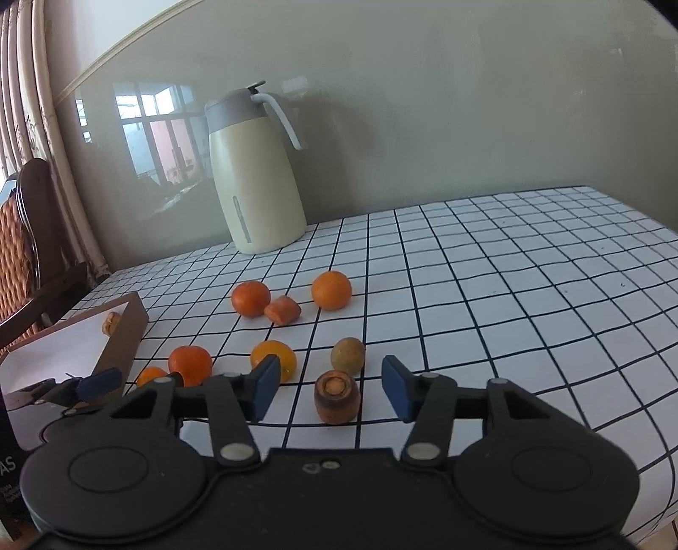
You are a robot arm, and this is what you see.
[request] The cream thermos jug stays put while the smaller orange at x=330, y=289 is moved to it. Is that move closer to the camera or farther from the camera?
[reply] farther
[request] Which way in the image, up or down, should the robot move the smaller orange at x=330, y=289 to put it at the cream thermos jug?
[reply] up
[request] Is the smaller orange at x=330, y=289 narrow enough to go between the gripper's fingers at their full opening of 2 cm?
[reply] no
